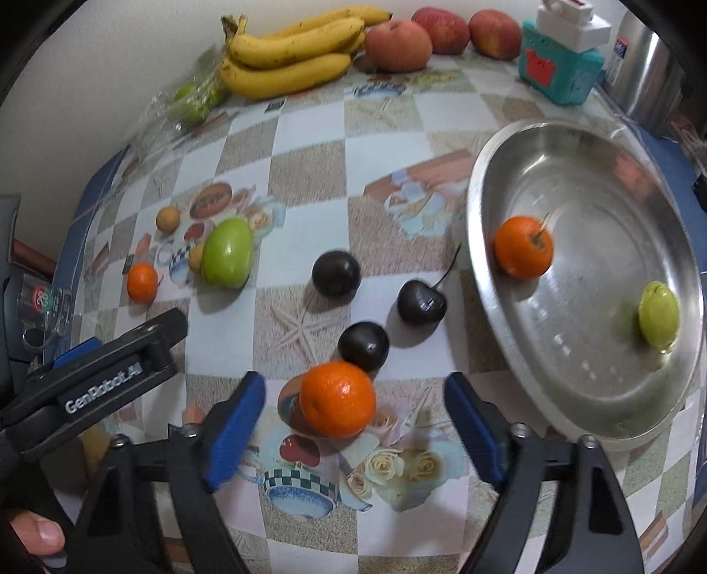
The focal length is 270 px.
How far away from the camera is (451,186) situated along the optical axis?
0.543ft

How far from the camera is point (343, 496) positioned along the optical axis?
13.3 cm

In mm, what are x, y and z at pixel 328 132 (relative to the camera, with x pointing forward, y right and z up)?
(199, -20, 148)

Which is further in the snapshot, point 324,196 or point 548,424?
point 324,196

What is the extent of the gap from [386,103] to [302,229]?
0.148 m

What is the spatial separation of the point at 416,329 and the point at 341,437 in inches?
2.83

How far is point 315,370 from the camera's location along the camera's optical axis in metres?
0.130

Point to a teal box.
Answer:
[559, 66]

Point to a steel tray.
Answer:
(588, 375)

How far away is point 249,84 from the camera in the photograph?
22.0 centimetres

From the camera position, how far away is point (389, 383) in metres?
0.146

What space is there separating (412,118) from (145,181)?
0.338 meters

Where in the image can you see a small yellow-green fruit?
(659, 315)

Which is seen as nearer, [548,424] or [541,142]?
[548,424]

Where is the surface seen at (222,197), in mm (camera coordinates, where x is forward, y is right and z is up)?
(211, -116, 96)

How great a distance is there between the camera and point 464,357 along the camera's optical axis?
0.461ft

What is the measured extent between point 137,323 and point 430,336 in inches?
10.25

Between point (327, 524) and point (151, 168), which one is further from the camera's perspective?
point (151, 168)

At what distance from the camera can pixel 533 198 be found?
14.9 cm

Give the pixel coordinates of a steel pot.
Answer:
(650, 75)

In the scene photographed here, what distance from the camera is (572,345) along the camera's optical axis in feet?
0.411

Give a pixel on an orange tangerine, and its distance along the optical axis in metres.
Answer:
(338, 400), 0.117 metres
